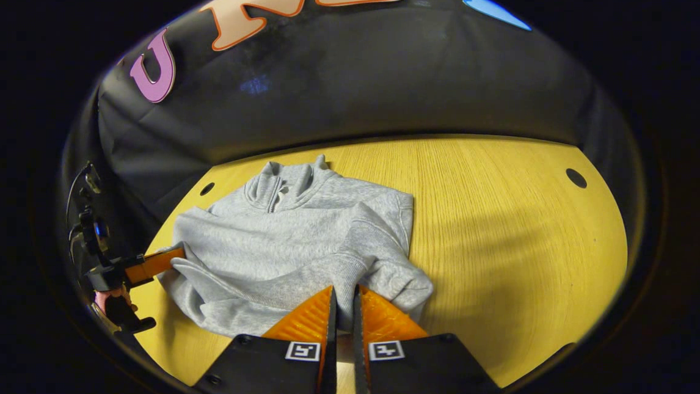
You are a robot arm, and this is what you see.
From the lens, the point at x=489, y=214 is about 183 millimeters away.
From the viewpoint, the point at x=364, y=130 is farther than the point at x=461, y=281 by approximately 211 millimeters.
In camera coordinates, the point at x=367, y=328 has a depth of 79 millimeters.
Seen from the camera, of the point at x=208, y=106 and the point at x=355, y=76 the further one is the point at x=208, y=106.
